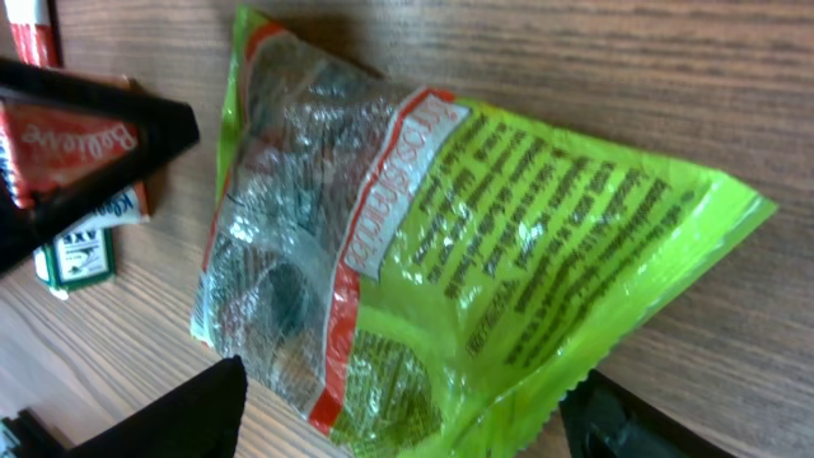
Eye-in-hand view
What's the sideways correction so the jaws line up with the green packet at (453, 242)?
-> Right 1.1 centimeters.
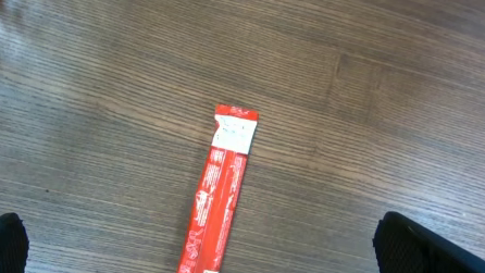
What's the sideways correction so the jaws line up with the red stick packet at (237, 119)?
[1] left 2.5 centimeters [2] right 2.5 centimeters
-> 2
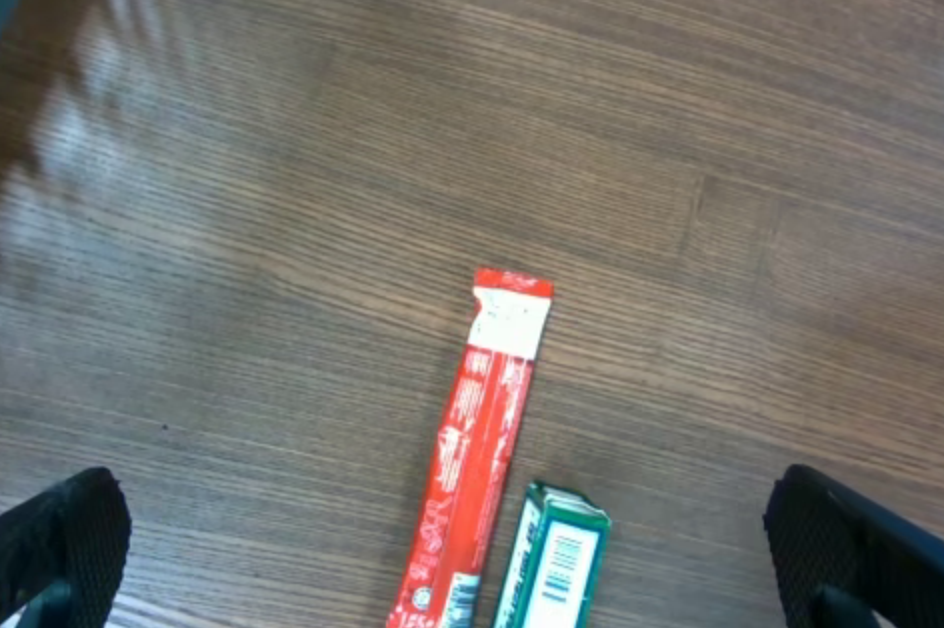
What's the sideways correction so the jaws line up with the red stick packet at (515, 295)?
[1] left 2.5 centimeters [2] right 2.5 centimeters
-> 2
